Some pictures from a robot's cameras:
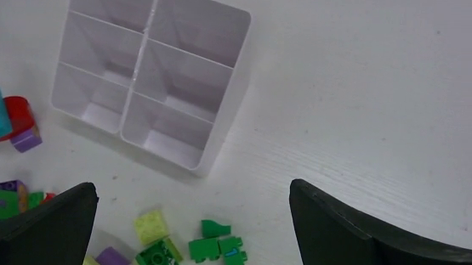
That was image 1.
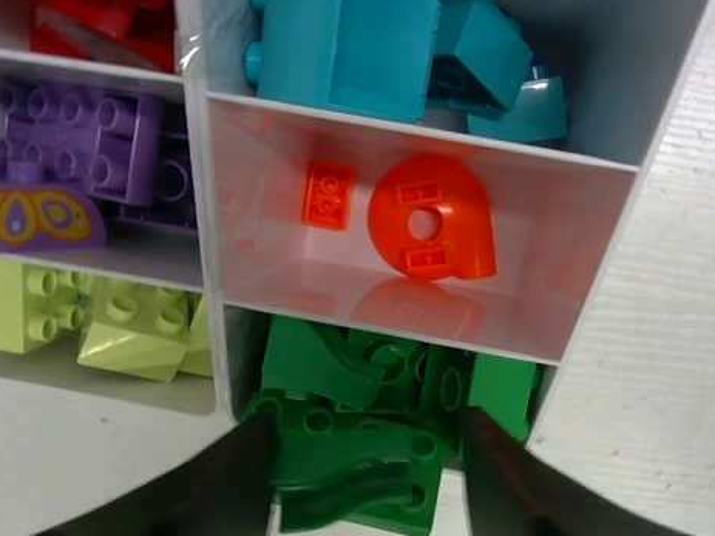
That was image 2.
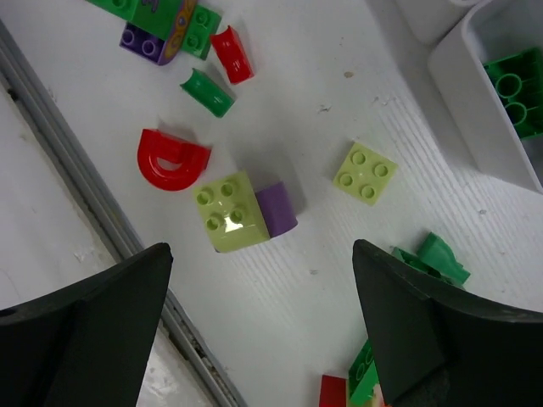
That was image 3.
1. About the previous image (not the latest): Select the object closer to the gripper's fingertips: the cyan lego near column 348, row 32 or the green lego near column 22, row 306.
the cyan lego
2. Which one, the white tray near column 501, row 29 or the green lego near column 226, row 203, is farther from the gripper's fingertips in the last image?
the white tray
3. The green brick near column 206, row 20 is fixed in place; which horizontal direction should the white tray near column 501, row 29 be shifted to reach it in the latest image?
left
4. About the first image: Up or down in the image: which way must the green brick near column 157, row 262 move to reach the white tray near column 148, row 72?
up
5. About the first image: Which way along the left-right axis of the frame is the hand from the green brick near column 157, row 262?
right
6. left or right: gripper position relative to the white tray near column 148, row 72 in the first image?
right
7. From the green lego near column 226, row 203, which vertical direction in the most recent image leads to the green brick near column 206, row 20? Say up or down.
up
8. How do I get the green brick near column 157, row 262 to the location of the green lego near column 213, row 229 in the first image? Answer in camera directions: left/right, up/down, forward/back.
right 0.059 m, up 0.030 m, forward 0.020 m
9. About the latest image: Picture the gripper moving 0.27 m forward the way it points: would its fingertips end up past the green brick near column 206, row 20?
yes
